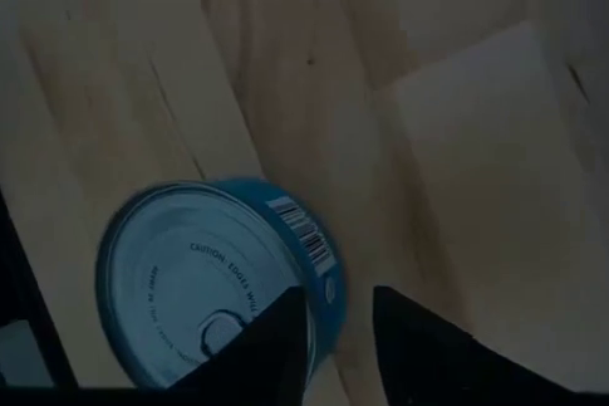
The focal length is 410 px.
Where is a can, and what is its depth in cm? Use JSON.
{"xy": [211, 244], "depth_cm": 12.2}
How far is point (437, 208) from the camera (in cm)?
12.7
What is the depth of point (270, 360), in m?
0.063
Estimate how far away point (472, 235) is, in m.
0.124
